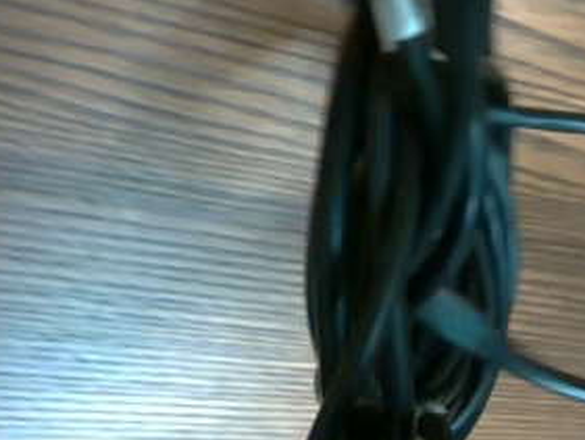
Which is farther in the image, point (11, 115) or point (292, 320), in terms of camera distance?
point (292, 320)

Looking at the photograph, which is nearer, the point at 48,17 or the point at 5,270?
the point at 48,17

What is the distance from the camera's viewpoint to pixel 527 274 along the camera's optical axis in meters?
0.23

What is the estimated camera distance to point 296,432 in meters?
0.23

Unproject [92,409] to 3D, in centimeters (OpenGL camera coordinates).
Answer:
(-5.8, -5.7, -21.6)

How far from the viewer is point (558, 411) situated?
256 mm

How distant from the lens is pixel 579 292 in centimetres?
23.5

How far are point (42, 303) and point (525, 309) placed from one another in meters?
0.15

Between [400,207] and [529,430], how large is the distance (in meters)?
0.20

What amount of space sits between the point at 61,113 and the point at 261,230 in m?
0.06

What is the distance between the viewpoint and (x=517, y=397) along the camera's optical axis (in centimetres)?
24.9

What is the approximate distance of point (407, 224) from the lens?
0.10m

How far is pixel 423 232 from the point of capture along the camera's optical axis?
0.332ft

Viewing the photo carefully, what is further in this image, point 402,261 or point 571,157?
point 571,157

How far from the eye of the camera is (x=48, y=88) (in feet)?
0.58

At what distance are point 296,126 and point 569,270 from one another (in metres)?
0.11

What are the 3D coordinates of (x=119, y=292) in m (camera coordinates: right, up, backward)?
(-0.047, -0.020, -0.203)

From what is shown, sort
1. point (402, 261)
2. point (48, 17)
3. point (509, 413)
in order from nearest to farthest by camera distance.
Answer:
1. point (402, 261)
2. point (48, 17)
3. point (509, 413)

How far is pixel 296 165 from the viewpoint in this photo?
0.644ft

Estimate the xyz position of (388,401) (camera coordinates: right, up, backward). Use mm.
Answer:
(14, -26, -98)

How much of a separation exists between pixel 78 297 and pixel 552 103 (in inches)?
5.96

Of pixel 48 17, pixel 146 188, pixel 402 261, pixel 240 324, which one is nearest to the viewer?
pixel 402 261

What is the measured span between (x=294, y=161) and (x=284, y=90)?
2.1cm
